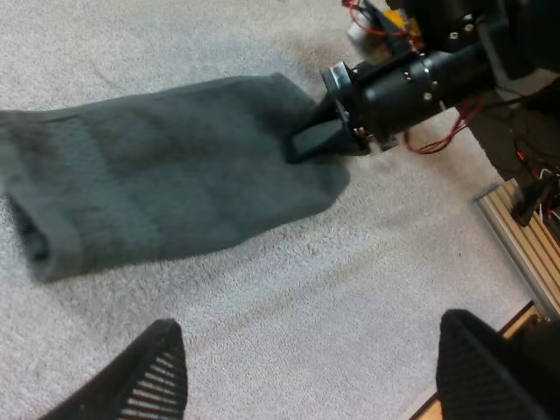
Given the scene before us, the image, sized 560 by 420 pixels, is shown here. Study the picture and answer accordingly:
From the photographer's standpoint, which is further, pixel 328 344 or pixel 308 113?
pixel 308 113

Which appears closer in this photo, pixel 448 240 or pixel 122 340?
pixel 122 340

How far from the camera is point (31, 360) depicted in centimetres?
31.6

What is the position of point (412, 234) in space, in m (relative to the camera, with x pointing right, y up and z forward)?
(0.122, -0.015, 0.534)

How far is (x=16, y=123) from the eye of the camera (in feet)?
1.22

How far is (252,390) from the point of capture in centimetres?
37.9

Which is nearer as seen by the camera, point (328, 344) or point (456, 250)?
point (328, 344)

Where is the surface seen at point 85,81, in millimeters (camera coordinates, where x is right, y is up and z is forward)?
(-158, 106, 413)

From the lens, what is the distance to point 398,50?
416 millimetres

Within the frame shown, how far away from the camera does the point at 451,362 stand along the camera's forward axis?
0.10m

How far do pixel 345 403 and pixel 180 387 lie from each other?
0.34m

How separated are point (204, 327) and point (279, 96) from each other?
0.790 feet

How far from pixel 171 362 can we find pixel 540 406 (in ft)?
0.20

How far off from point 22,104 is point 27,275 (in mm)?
127

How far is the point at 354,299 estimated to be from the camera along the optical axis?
461mm

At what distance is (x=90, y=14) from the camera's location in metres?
0.44

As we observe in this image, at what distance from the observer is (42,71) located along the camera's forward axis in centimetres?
39.8

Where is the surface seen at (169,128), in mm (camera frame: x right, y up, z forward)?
(-99, 74, 435)

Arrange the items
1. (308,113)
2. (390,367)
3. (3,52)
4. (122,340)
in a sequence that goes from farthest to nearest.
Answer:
(308,113)
(390,367)
(3,52)
(122,340)

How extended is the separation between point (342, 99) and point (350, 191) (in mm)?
119

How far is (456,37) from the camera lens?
0.40 meters

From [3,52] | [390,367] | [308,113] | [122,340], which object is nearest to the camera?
[122,340]

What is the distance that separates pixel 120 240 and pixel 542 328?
416 mm
